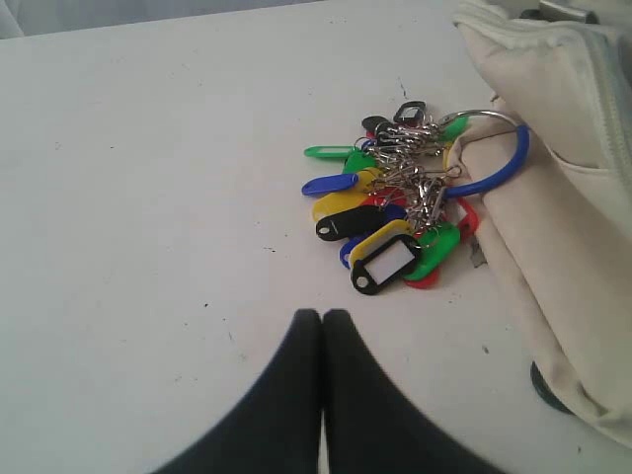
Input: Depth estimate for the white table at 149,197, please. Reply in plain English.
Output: The distance from the camera to the white table at 149,197 is 38.8 cm.
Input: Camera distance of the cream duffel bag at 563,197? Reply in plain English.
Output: Seen from the camera, the cream duffel bag at 563,197 lies at a depth of 28.5 cm.
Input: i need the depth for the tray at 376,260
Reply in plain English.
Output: The camera can't see the tray from here.
